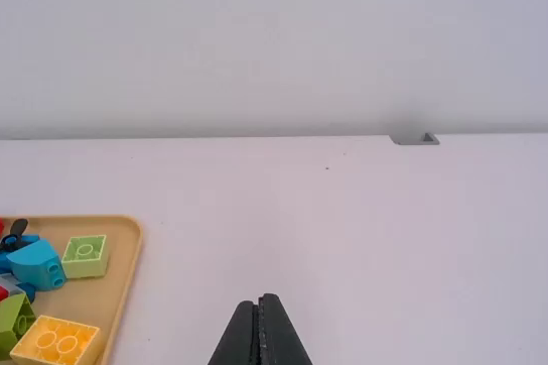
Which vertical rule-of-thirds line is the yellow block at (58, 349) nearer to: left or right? left
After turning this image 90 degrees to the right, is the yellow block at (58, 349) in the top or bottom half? top
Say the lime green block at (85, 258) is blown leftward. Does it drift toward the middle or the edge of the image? the edge
